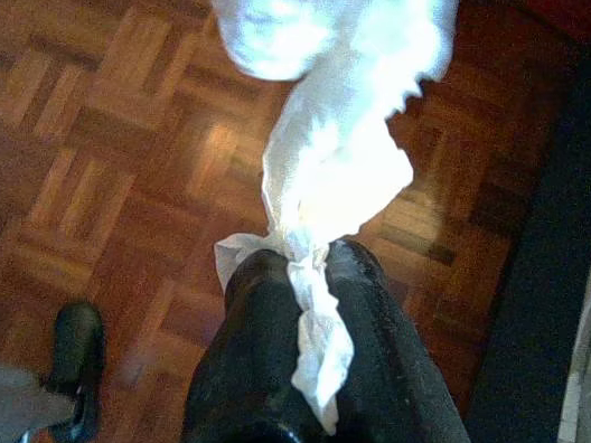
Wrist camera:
Prompt: For the point at column 435, row 378 and the point at column 45, row 258, which is farther from the camera?
Response: the point at column 45, row 258

Prompt: Could you tell me how far apart the point at column 143, row 227 and the white tissue at column 337, row 139 really are?
Response: approx. 65.2 cm

Prompt: How far apart, point to point, are the point at column 191, row 329 and the point at column 190, row 100?
Response: approx. 36.5 cm

Prompt: Are the camera and the white tissue at column 337, row 139 less than 20 cm apart?
Response: yes

Prompt: What is the distance between the point at column 45, row 258 and the point at column 62, row 435, measured point to point?
Response: approx. 25.5 cm

Prompt: Estimate the distance from the camera to the point at column 369, row 120.
Response: approx. 8.2 cm

